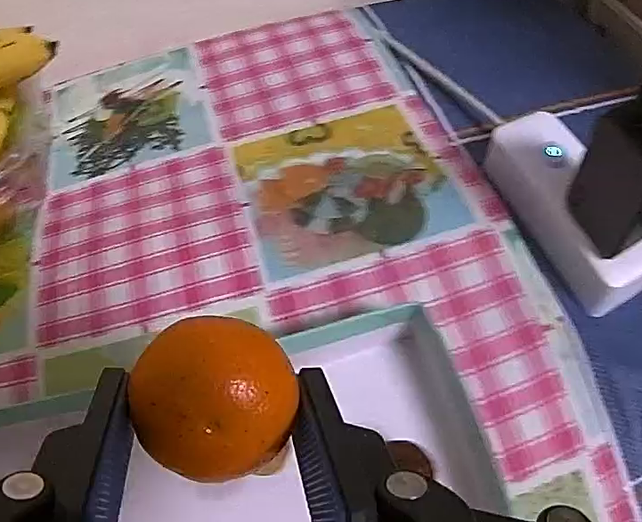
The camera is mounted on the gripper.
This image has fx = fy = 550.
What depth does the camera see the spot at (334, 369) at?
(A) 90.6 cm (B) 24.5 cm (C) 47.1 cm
(B)
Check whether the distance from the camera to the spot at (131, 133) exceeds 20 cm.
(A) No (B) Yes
(B)
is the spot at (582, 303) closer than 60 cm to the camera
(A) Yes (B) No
(A)
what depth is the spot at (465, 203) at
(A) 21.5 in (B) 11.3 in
(B)
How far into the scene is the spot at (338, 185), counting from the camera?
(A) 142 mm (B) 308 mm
(B)
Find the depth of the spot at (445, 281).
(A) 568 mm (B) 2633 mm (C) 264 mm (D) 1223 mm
(C)
